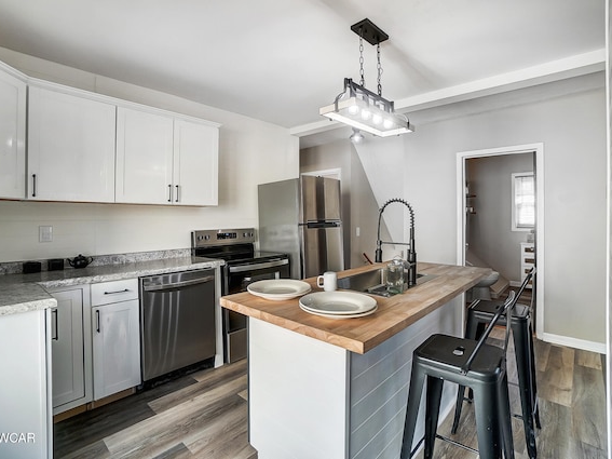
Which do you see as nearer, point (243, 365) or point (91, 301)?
point (91, 301)

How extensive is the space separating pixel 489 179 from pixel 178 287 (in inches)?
215

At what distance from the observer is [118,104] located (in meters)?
2.51

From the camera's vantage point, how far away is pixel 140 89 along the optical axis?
2.97m

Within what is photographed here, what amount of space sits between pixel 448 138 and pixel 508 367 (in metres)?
2.67

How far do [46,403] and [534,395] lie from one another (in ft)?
8.98

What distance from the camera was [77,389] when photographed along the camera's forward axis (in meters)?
2.09

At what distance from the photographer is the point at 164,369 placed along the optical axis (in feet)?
8.30

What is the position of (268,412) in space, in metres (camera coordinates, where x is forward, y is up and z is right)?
(1.61, -0.93, -0.19)

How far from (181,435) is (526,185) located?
6013mm

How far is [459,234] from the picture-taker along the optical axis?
13.0ft

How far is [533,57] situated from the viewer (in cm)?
251

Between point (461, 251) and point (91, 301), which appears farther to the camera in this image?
point (461, 251)

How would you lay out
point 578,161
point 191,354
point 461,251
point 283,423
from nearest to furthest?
point 283,423 < point 191,354 < point 578,161 < point 461,251

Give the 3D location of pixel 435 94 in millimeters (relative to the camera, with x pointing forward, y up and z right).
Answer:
(3136, 1327, 1270)

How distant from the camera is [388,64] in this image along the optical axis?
2589 millimetres

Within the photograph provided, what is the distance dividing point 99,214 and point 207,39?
1702mm

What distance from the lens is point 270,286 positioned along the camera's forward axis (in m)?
1.71

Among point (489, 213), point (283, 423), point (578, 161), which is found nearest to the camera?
point (283, 423)

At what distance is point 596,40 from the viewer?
7.43 feet

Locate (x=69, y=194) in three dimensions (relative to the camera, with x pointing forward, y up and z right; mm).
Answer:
(2274, 253, -1736)

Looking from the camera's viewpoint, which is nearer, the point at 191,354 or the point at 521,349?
the point at 521,349

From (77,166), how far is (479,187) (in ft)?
19.6
